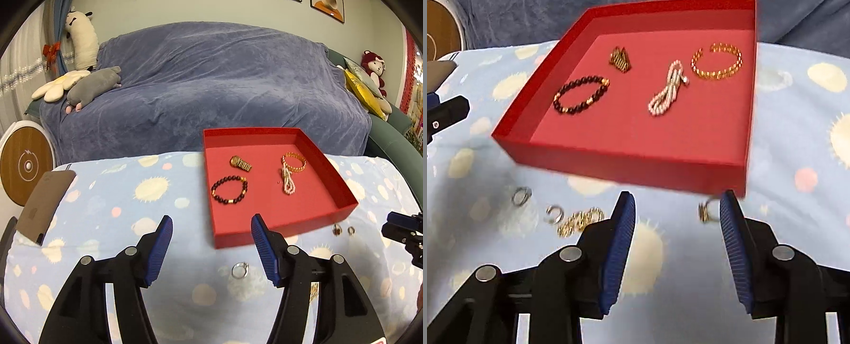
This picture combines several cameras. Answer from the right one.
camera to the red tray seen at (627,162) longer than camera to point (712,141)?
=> no
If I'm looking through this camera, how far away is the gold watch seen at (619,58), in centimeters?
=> 34.4
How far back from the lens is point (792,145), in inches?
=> 9.1
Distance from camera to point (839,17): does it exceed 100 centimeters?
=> no
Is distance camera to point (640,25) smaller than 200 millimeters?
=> no
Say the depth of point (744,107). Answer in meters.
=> 0.262
